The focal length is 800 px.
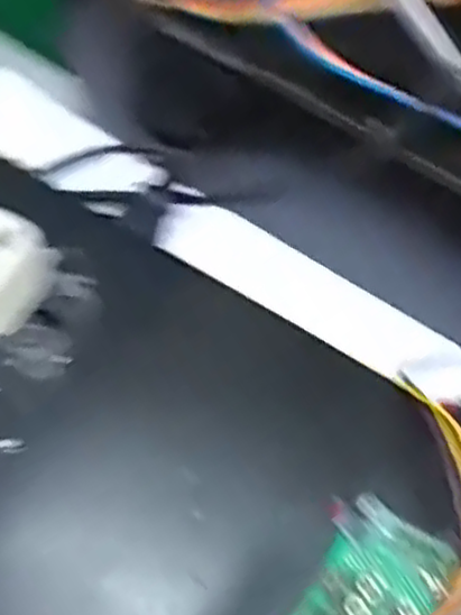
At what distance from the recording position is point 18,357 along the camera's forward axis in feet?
1.02

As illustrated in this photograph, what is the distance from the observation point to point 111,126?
0.44 m

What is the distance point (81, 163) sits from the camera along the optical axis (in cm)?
40.3

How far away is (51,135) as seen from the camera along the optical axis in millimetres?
431

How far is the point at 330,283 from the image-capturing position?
45.0cm

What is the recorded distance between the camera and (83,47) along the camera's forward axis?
1.453 feet

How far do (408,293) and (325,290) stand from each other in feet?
0.24

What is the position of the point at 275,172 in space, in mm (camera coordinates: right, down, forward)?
(21, -62, 380)

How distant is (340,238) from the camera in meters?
0.39

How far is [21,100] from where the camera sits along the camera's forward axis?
1.404 feet

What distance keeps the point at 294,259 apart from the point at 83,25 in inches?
6.53

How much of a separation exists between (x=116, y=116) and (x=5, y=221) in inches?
5.85

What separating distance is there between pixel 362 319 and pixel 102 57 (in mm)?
196

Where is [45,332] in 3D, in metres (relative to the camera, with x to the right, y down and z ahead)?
(-0.072, 0.010, 0.315)

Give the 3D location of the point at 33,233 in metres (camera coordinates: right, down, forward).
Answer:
(-0.072, -0.026, 0.300)

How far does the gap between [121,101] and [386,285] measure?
0.548ft

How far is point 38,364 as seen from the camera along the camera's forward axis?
0.31 metres
